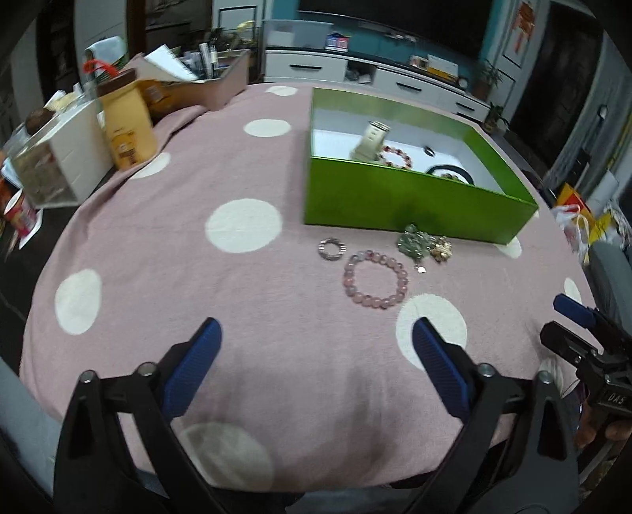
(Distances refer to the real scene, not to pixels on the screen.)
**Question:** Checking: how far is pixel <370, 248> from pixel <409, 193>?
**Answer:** 0.061 m

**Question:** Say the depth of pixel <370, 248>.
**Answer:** 0.221 m

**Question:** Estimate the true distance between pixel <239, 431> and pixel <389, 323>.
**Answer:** 0.136 m

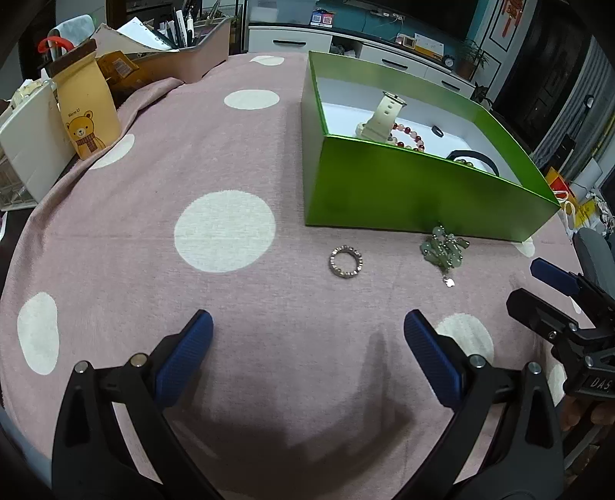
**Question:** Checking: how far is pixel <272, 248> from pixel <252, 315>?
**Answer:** 0.046 m

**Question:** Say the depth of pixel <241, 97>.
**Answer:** 0.260 m

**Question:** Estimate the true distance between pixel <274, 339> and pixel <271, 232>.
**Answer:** 0.071 m

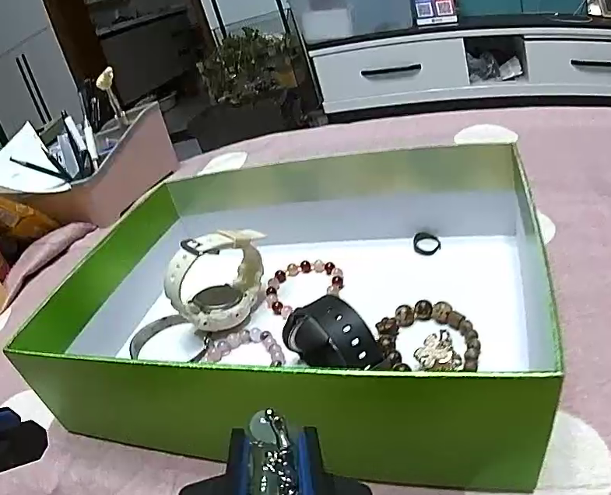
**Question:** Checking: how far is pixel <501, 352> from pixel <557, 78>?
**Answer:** 1.781 m

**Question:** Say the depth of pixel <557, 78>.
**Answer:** 1.605 m

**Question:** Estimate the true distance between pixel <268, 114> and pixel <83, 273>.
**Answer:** 1.619 m

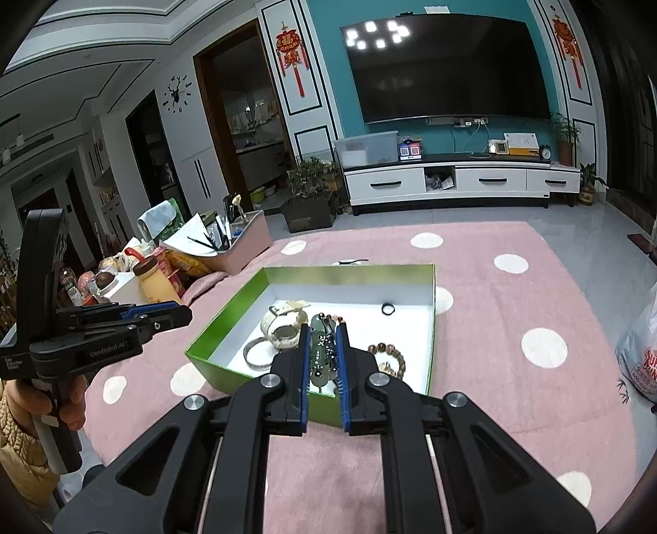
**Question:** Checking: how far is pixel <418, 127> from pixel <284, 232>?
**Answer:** 1.425 m

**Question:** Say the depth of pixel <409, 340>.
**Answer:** 0.303 m

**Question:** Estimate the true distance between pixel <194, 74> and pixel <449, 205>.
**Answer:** 2.909 m

